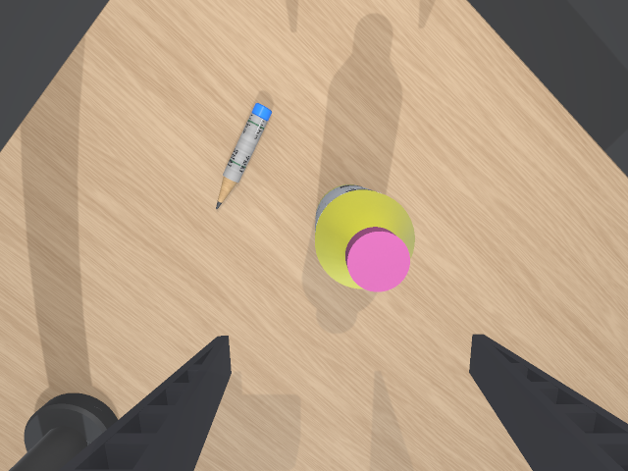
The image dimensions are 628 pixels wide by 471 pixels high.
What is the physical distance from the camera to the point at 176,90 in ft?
0.975

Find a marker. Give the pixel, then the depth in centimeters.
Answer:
[243,150], 29.1 centimeters

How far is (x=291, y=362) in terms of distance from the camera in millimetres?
345

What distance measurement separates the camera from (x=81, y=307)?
0.336 m

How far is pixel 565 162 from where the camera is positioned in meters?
0.305

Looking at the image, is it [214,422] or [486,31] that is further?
[214,422]

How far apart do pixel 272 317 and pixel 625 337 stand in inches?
13.88

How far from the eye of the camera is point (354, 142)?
0.304 meters

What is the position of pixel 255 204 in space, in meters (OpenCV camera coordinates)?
(-0.054, -0.029, 0.315)

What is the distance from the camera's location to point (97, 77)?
29.6 centimetres

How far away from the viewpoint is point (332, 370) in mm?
346

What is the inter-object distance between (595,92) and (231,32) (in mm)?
1194

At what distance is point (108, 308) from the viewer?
0.336 meters

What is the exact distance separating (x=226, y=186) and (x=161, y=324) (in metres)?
0.157

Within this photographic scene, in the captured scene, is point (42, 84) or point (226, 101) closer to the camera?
point (226, 101)

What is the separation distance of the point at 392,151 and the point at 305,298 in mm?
162

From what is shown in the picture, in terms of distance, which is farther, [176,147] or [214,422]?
[214,422]

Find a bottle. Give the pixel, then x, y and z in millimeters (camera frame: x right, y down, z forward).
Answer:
(369, 247), at (26, 6, 160)

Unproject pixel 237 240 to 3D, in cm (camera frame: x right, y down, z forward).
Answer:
(-7.2, 0.5, 32.2)
